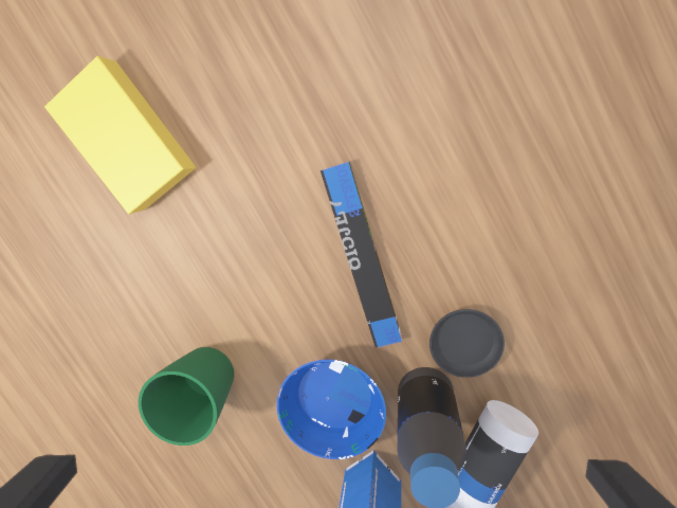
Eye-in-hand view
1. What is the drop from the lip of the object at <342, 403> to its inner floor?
23 mm
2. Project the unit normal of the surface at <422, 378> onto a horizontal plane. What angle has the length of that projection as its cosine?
0°
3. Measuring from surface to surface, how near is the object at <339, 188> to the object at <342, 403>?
21 mm
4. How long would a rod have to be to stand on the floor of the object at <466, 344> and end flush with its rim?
8 mm
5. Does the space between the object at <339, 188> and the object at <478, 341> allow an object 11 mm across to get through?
yes
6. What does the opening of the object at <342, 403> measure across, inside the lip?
86 mm
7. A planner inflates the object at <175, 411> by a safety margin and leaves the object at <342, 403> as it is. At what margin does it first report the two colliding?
42 mm
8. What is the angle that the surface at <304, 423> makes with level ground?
62°
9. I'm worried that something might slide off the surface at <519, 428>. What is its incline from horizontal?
89°
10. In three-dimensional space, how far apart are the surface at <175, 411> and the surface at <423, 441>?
213 mm
